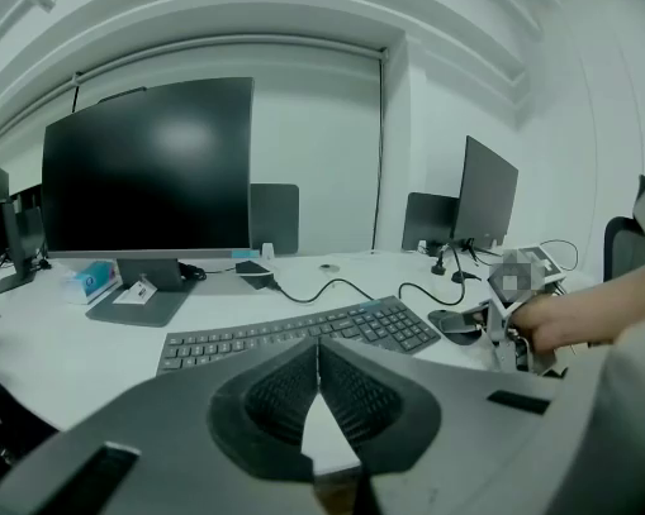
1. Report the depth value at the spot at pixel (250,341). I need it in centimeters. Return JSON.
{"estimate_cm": 25.0}
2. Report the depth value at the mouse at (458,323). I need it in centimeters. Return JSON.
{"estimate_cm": 28.0}
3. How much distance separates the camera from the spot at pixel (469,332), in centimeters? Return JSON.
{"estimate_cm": 27.9}
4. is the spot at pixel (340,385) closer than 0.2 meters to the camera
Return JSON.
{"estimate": true}
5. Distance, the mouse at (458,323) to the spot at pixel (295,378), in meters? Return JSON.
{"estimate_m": 0.313}
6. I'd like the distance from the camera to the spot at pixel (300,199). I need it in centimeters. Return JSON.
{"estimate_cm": 85.4}
